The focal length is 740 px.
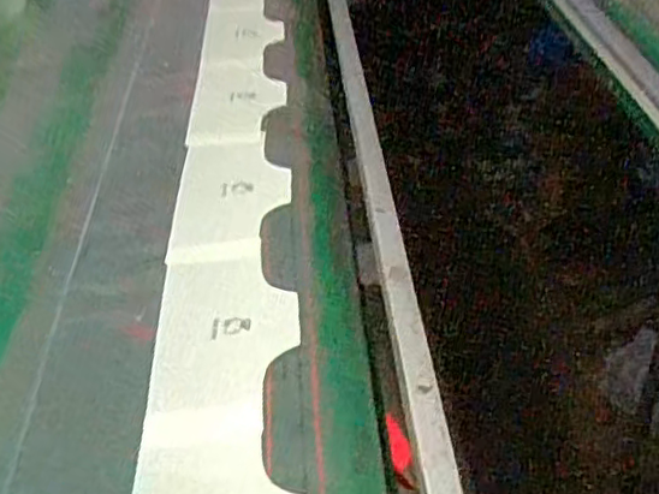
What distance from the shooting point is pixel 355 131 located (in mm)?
1143

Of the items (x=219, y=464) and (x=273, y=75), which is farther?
(x=273, y=75)

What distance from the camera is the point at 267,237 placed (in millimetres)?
936

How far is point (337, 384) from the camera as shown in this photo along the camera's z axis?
0.763m

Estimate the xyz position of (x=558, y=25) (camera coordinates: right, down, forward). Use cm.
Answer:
(45.9, -44.2, 146.5)

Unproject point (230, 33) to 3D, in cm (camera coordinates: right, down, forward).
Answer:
(-16.0, -35.3, 127.0)

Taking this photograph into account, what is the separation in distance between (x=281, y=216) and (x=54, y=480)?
1.370ft

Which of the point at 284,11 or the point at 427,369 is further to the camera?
the point at 284,11

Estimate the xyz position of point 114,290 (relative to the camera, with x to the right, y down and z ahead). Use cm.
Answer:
(-24.4, 5.1, 88.5)

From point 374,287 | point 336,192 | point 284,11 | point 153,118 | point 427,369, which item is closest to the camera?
point 427,369

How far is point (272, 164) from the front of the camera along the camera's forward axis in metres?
1.079

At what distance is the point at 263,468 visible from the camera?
0.674 metres

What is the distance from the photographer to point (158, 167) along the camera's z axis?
1077mm

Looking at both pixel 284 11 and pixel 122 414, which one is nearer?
pixel 122 414

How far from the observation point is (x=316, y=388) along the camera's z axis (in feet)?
2.477

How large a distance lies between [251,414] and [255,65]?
70.7 cm

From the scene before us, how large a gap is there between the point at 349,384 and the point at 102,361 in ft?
0.841

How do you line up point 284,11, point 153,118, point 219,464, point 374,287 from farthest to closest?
point 284,11, point 153,118, point 374,287, point 219,464

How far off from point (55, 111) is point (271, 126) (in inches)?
15.42

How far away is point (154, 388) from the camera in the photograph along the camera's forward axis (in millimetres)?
765

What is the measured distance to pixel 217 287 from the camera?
0.865 metres

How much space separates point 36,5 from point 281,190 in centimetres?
95.1

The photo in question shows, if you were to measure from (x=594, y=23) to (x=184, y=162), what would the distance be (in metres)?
0.853
